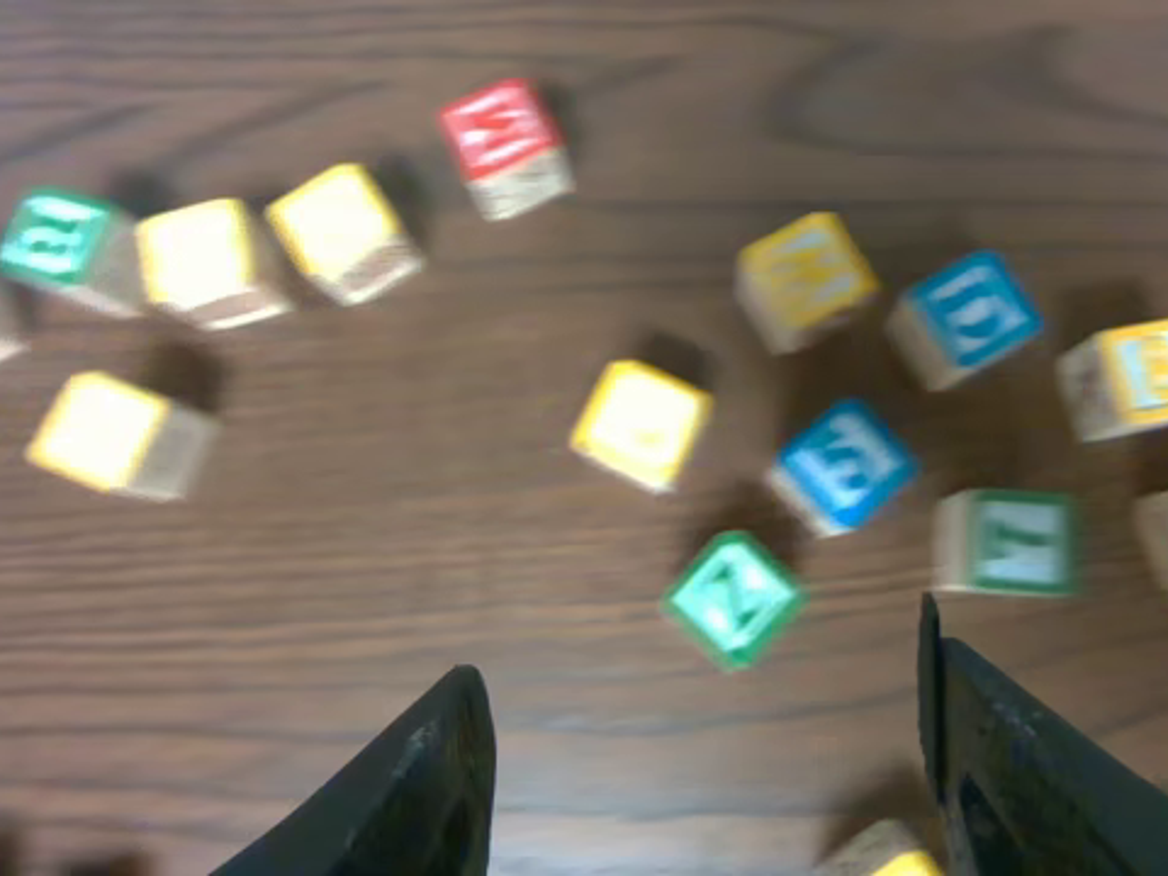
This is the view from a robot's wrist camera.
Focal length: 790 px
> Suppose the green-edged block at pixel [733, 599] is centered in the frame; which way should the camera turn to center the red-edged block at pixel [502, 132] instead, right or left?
Left
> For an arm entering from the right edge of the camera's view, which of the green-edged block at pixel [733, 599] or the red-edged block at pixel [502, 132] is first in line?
The green-edged block
